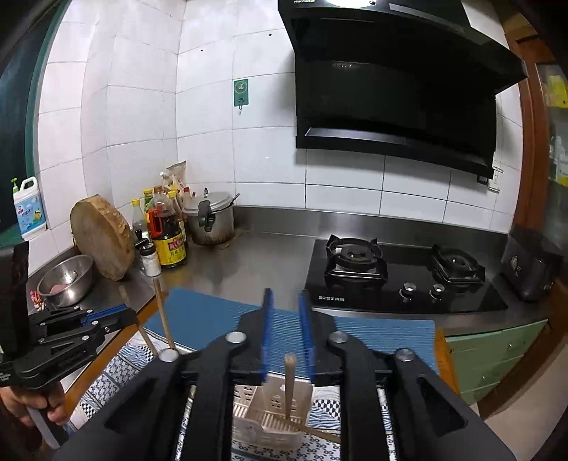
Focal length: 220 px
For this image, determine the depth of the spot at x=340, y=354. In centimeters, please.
About 6.8cm
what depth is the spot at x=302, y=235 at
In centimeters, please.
About 96.8cm
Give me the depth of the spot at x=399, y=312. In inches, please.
About 20.0in
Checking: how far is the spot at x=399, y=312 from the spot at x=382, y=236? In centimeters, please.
About 44.5cm
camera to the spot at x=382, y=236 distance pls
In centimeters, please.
About 88.2cm
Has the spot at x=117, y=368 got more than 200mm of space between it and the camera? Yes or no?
Yes
